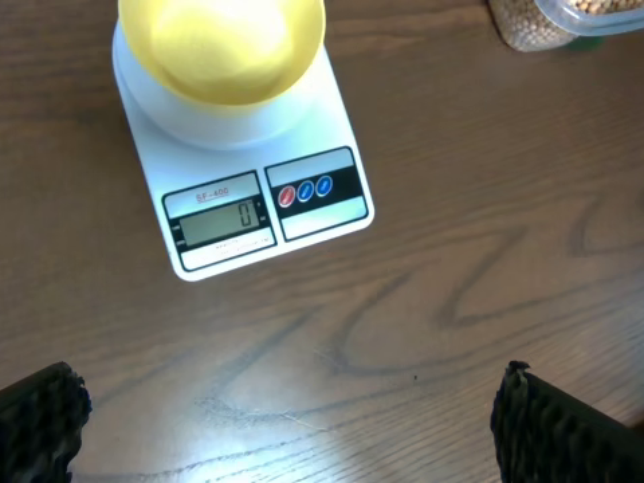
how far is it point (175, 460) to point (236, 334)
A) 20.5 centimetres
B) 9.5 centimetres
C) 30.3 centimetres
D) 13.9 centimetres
B) 9.5 centimetres
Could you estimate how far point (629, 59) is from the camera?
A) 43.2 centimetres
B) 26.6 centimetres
A) 43.2 centimetres
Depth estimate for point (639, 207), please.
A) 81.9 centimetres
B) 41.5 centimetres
B) 41.5 centimetres
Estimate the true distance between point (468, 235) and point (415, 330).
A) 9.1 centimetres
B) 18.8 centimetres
A) 9.1 centimetres
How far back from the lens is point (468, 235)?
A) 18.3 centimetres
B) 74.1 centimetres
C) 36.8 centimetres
C) 36.8 centimetres
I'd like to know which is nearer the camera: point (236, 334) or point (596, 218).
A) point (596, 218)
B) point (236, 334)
B) point (236, 334)
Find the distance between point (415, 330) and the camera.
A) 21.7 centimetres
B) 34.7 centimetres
B) 34.7 centimetres
